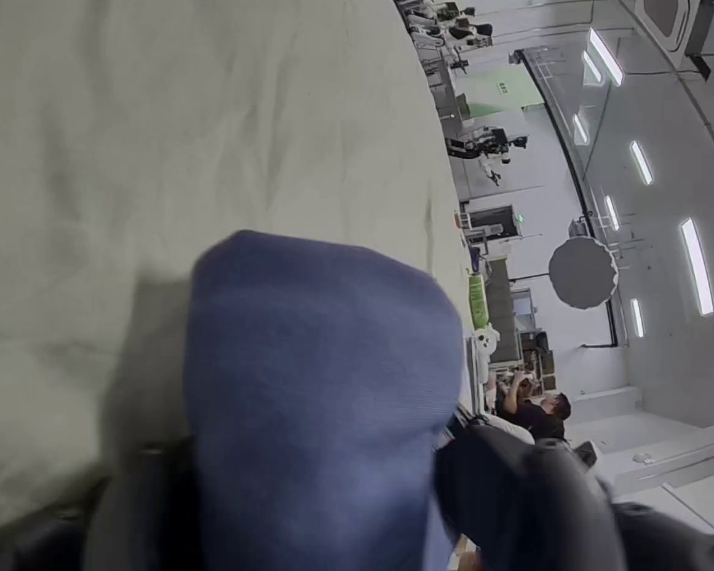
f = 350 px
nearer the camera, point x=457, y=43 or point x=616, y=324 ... Point x=457, y=43
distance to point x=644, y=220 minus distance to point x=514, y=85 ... 6.7 ft
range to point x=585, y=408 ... 28.0 ft
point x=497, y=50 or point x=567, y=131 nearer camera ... Point x=497, y=50
